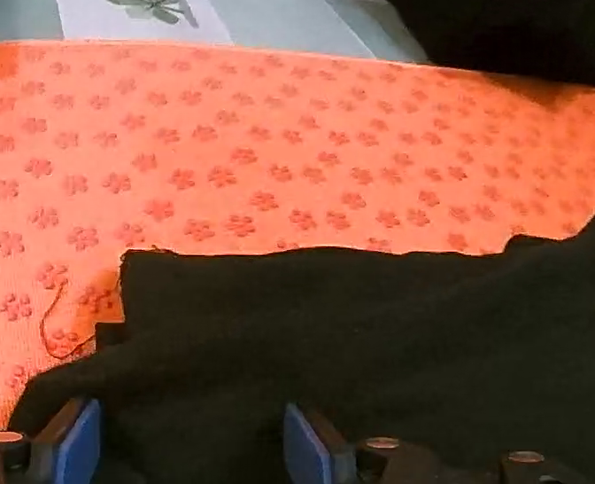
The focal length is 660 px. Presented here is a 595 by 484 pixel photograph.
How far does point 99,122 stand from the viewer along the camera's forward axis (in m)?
0.285

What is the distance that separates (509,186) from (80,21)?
258 mm

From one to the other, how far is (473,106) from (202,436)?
0.325 metres

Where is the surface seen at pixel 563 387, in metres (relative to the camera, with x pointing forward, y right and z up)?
(0.194, 0.084, -0.044)

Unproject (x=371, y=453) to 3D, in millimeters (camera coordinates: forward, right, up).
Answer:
(107, 13, -35)

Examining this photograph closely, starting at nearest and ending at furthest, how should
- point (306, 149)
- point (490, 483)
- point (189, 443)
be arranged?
point (490, 483), point (189, 443), point (306, 149)

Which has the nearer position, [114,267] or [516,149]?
[114,267]

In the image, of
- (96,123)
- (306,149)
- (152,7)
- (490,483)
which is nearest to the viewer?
(490,483)

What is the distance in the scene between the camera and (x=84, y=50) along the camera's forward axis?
12.82 inches

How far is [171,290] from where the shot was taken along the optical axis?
7.94 inches

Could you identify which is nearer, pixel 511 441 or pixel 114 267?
pixel 511 441

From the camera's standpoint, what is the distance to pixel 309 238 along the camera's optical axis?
274 millimetres

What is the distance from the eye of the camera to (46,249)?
0.224 metres

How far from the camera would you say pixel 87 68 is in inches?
12.37

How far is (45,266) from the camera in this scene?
0.716 ft

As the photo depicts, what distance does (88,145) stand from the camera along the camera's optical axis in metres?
0.272

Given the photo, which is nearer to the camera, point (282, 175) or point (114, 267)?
point (114, 267)

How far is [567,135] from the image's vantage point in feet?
1.465

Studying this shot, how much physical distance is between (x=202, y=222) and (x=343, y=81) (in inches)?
6.55

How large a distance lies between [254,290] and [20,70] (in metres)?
0.181

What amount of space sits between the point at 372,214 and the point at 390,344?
121 mm

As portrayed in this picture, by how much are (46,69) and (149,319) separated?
0.578ft

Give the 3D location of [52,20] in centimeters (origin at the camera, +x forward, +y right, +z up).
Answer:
(34.3, -13.4, 12.6)
